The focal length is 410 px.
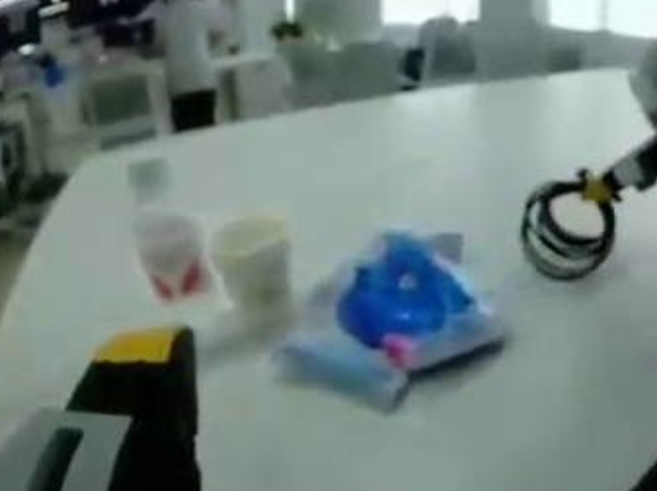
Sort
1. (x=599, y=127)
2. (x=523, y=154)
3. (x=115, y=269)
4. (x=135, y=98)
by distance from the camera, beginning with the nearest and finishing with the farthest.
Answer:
(x=115, y=269) < (x=523, y=154) < (x=599, y=127) < (x=135, y=98)

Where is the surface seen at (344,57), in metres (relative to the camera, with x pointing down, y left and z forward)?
(-0.856, -0.048, 1.770)

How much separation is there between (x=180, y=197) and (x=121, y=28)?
94.51 inches

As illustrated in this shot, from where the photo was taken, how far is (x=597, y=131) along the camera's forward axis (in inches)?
30.46

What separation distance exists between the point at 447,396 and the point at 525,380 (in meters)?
0.06

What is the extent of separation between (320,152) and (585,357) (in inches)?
25.72

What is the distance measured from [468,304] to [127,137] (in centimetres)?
252.1

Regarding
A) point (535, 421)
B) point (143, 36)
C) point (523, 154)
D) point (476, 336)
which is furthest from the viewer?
point (143, 36)

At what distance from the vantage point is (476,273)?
0.42m

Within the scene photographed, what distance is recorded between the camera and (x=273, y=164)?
0.80 meters

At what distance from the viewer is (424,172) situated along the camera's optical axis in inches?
26.92

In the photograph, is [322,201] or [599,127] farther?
[599,127]

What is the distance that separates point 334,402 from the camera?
308mm

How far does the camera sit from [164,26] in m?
2.34

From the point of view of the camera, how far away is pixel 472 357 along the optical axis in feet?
1.06

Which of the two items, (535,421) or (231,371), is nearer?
(535,421)

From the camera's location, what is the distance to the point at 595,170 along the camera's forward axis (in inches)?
23.53

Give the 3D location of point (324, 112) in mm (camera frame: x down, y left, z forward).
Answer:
(-381, 18, 1156)

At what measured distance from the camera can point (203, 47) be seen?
2.53 meters

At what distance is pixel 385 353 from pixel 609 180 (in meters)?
0.28

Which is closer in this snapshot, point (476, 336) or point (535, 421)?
point (535, 421)

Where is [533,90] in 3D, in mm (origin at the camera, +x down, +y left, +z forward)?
(-528, -701, 1233)

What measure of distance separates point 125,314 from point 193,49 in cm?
256.2
